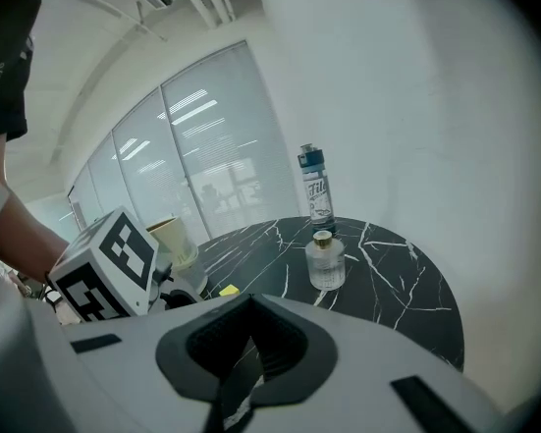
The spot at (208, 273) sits 38.9 cm from the camera.
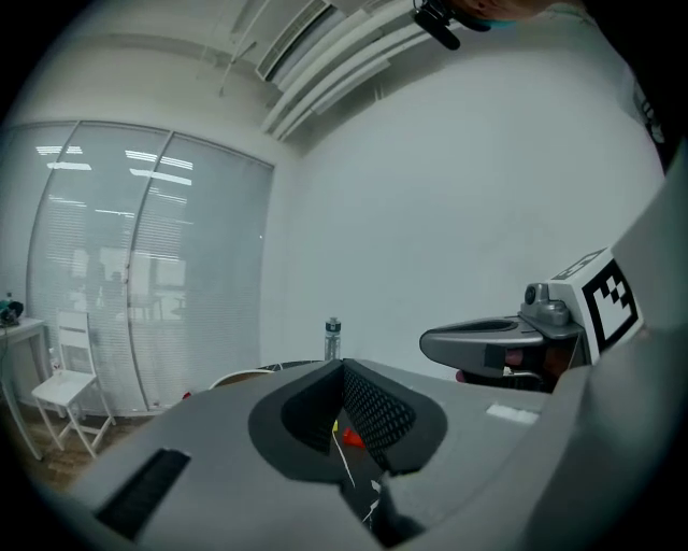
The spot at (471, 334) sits 11.1 cm from the camera.
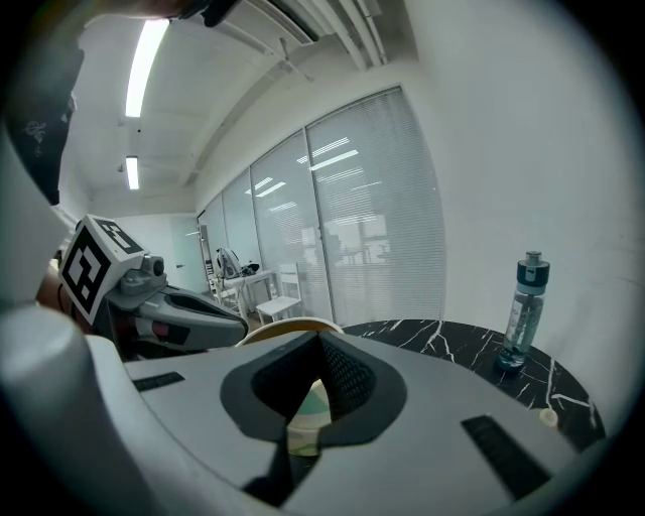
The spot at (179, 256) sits 308.1 cm from the camera.
